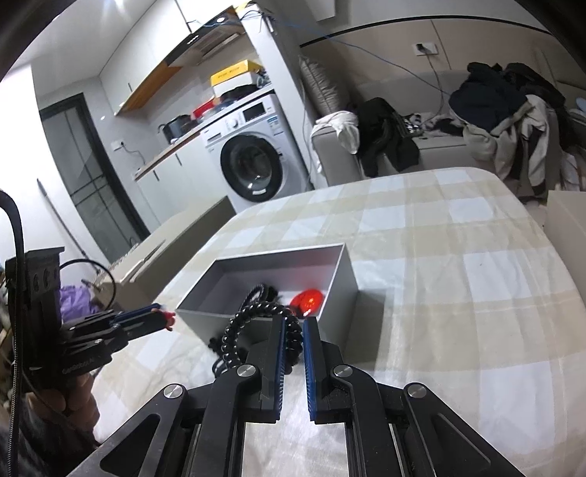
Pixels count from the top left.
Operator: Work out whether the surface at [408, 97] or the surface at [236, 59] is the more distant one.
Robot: The surface at [236, 59]
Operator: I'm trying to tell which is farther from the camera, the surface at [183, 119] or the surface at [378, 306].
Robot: The surface at [183, 119]
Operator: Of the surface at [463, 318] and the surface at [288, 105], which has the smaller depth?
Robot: The surface at [463, 318]
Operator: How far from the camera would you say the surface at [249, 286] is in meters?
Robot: 0.3 m
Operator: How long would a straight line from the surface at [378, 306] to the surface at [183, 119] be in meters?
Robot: 2.1 m
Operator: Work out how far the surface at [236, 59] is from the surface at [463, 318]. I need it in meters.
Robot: 2.3 m
